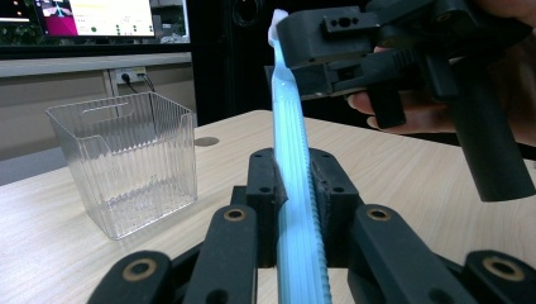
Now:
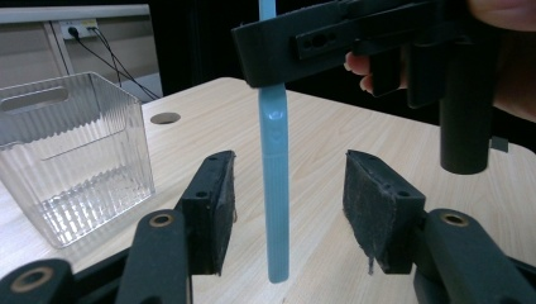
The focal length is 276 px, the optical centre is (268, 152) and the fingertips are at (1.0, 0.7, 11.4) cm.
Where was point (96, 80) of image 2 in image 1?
[155, 99]
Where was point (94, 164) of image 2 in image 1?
[148, 174]
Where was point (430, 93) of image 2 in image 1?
[451, 83]
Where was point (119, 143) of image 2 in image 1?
[169, 157]
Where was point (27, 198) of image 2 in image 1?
[95, 198]
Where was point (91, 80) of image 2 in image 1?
[151, 99]
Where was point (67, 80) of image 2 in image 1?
[132, 98]
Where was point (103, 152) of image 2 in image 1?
[155, 166]
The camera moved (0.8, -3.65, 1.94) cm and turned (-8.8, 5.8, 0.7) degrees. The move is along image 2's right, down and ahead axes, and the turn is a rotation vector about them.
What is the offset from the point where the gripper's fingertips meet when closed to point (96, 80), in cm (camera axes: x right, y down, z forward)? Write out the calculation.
Match in image 1: (155, 99)
Lens distortion: small
Corrected for the turn = (155, 99) rotated by (8.8, -5.8, -0.7) degrees = (114, 51)
Disparity in y = 51 − 80 = -29 px
Pixels from centre = 51 − 152 = -101 px
Depth = (focal length × move down − pixels from centre × move ahead) ÷ disparity = (276 × (-3.65) − (-101) × 1.94) ÷ (-29) = (-1007.4 − (-195.94)) ÷ (-29) = -811.46 ÷ (-29) = 28.0 cm
Right of the camera ≈ -17.6 cm
Down from the camera ≈ -7.4 cm
From the fingertips = (right, down, depth) − fingertips = (-17.6, -7.4, 28.0) − (1.0, 0.7, 11.4) = (-18.6, -8.1, 16.6) cm
Would closing now pinch that exact spot? no
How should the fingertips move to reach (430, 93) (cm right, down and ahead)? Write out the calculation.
Match in image 1: (451, 83)
Lens distortion: small
Corrected for the turn = (451, 83) rotated by (8.8, -5.8, -0.7) degrees = (420, 39)
Disparity in y = 39 − 93 = -54 px
Pixels from centre = 39 − 152 = -113 px
Depth = (focal length × move down − pixels from centre × move ahead) ÷ disparity = (276 × (-3.65) − (-113) × 1.94) ÷ (-54) = (-1007.4 − (-219.22)) ÷ (-54) = -788.18 ÷ (-54) = 14.6 cm
Right of the camera ≈ 8.7 cm
Down from the camera ≈ -3.2 cm
From the fingertips = (right, down, depth) − fingertips = (8.7, -3.2, 14.6) − (1.0, 0.7, 11.4) = (7.7, -3.9, 3.2) cm
Would closing now pinch that exact spot? no
